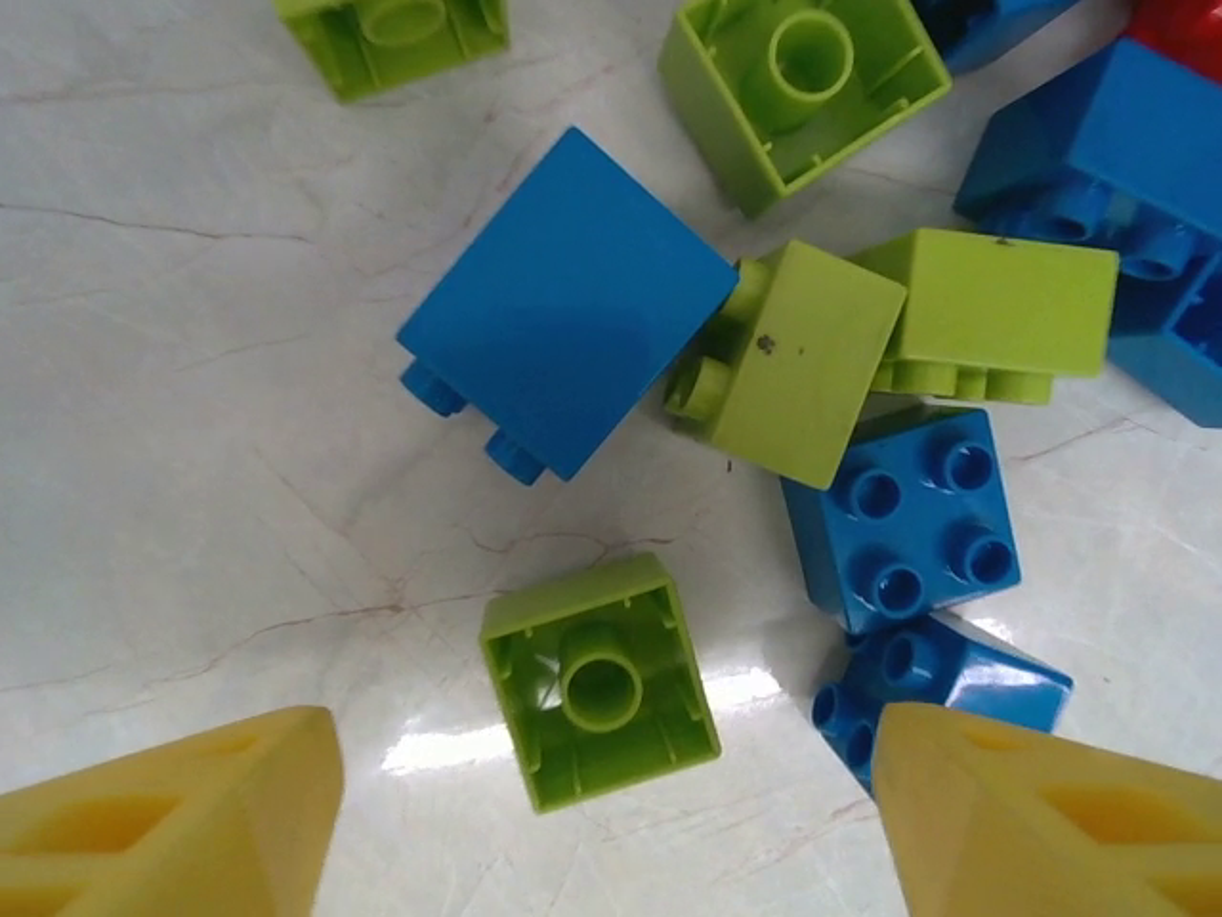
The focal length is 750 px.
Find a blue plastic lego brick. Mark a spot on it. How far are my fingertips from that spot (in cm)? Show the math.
Where the fingertips would meet: pixel (606, 744), depth ~ 9.3 cm
Blue plastic lego brick: pixel (583, 287), depth ~ 10.4 cm
Ahead = object depth - fingertip depth = 10.4 - 9.3 = 1.1 cm
Right of the fingertips ~ -0.3 cm
Down from the fingertips ~ -5.9 cm
Straight-line distance = sqrt(ahead**2 + right**2 + down**2) = sqrt(1.1**2 + (-0.3)**2 + (-5.9)**2) = 6.0 cm
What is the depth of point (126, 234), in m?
0.127
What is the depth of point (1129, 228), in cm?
11.6
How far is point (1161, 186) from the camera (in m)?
0.110
